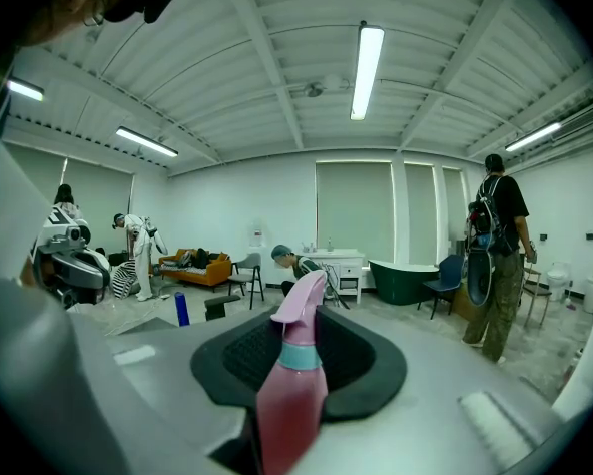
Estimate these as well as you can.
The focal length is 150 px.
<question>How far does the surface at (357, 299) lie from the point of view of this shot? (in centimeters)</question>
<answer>235</answer>
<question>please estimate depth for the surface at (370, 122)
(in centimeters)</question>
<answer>202</answer>
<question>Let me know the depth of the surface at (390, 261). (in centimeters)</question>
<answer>282</answer>
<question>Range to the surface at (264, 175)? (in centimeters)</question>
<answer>309</answer>
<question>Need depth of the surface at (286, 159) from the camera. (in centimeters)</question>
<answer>299</answer>
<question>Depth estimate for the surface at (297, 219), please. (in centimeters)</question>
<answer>302</answer>
